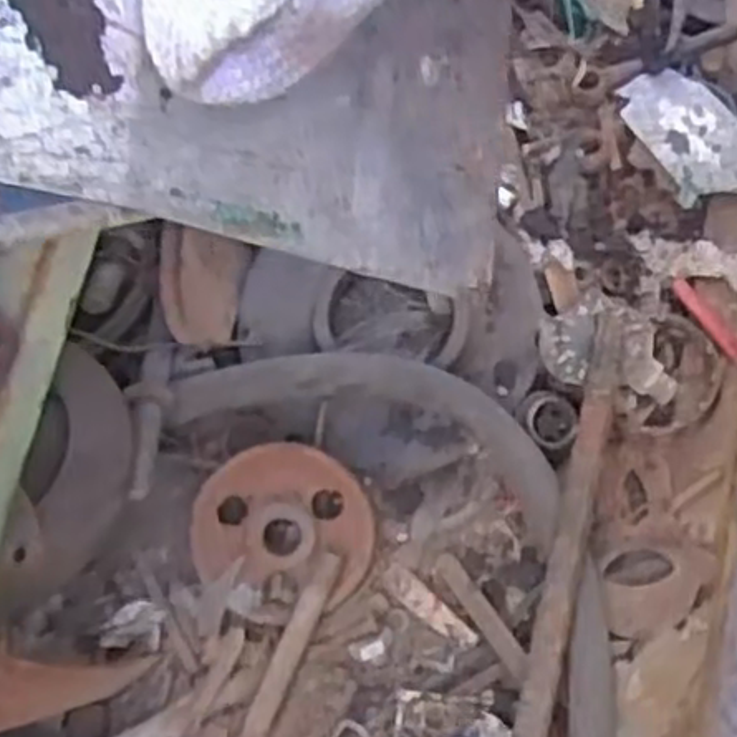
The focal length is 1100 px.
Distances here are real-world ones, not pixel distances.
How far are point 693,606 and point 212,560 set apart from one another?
0.214 meters

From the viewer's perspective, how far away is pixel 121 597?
1.669 ft

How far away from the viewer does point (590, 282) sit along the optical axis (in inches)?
21.51

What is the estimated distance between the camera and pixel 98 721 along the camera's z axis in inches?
19.18

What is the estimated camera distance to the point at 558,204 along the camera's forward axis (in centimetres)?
55.5

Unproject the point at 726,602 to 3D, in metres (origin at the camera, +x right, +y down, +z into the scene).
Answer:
(0.140, 0.091, 0.412)

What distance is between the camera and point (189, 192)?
152 mm

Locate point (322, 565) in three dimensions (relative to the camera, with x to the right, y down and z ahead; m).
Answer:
(-0.019, 0.090, 0.499)

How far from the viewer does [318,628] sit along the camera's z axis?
0.497m

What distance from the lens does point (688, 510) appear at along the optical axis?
492mm

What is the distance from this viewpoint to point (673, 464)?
50.1cm

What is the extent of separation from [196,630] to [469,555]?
128 millimetres

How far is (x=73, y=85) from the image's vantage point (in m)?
0.142

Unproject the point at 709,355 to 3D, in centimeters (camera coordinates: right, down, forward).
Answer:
(16.3, -0.6, 50.8)
